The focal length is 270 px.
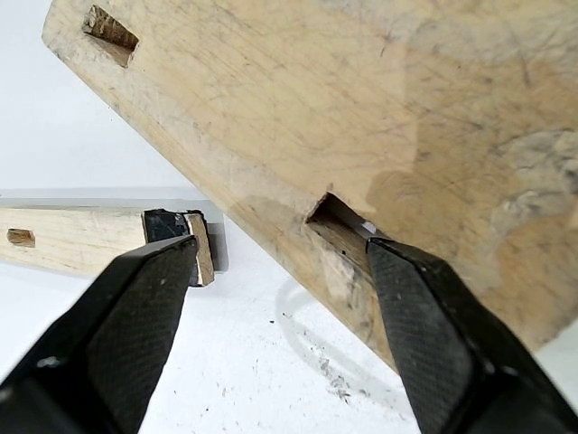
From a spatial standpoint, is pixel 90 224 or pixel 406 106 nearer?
pixel 406 106

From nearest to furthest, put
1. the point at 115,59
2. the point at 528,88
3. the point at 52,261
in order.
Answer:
the point at 528,88 → the point at 115,59 → the point at 52,261

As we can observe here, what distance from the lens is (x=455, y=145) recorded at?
8.5cm

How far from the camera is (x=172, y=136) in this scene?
0.119m

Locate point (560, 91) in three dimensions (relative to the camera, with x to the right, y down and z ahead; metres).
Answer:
(0.076, -0.039, 0.075)

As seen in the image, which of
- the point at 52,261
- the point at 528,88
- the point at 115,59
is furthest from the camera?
the point at 52,261

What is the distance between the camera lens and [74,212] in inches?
6.07

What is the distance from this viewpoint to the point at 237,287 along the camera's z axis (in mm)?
138

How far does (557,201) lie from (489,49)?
4.8 centimetres

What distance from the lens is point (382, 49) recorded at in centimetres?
8.9

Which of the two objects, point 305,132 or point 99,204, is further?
point 99,204

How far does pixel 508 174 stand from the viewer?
81 mm

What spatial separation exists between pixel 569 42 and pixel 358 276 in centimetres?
9.0

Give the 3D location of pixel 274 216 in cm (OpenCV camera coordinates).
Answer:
(-0.6, -0.6, 10.8)

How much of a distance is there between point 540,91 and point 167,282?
0.120 m

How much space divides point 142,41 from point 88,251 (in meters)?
0.112

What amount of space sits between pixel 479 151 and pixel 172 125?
11.6 centimetres

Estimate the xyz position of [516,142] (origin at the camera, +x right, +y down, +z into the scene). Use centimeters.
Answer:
(6.6, -2.6, 8.0)

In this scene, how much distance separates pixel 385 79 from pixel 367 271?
0.212ft

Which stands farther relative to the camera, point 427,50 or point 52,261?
point 52,261

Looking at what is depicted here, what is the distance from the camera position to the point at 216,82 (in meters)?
0.110

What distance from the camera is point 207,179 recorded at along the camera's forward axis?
0.116m

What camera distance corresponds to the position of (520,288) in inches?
3.18
